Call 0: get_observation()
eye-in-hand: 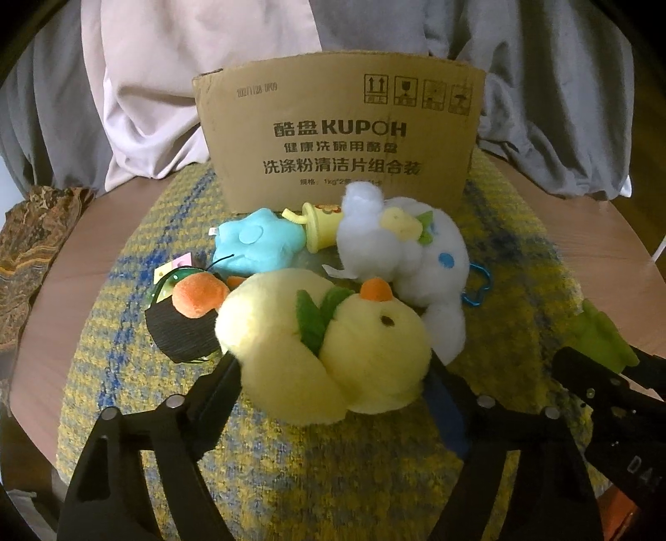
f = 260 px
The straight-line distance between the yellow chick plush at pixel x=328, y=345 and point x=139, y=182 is 20.9in.
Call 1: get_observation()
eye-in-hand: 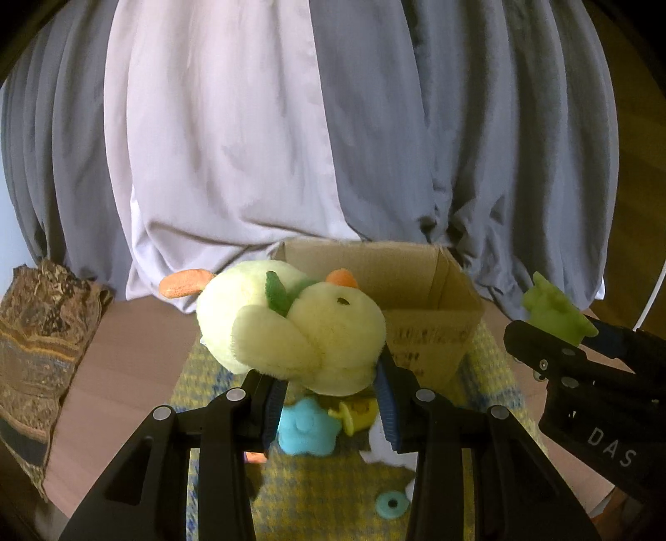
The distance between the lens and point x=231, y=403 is 2.8in.
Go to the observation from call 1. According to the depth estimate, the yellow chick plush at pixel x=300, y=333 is 3.9in from the camera.
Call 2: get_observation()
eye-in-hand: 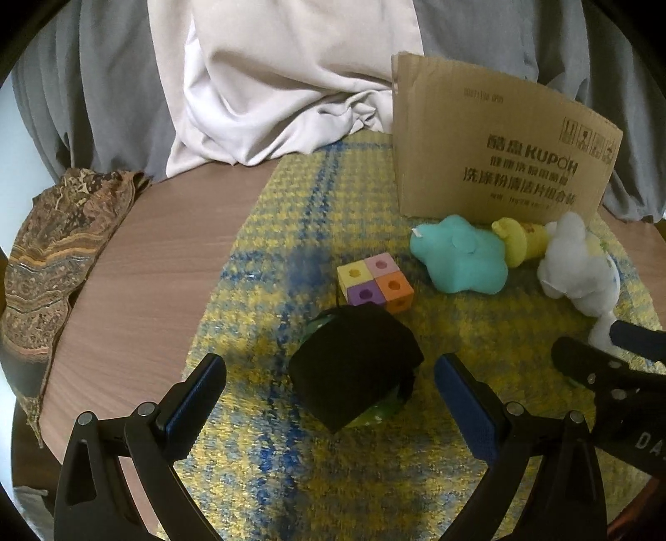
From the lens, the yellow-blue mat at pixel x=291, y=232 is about 9.3in away.
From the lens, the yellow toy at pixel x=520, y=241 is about 6.3in away.
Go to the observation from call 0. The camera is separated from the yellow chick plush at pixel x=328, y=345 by 3.8in.
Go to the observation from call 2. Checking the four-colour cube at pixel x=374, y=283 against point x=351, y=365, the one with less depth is point x=351, y=365.
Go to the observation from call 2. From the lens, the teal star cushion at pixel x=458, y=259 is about 6.5in away.
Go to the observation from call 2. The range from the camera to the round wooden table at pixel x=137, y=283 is 9.0in.
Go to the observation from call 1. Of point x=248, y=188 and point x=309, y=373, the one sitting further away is point x=248, y=188.
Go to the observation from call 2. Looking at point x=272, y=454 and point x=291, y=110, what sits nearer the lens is point x=272, y=454.
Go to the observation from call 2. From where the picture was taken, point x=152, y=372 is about 6.3in away.
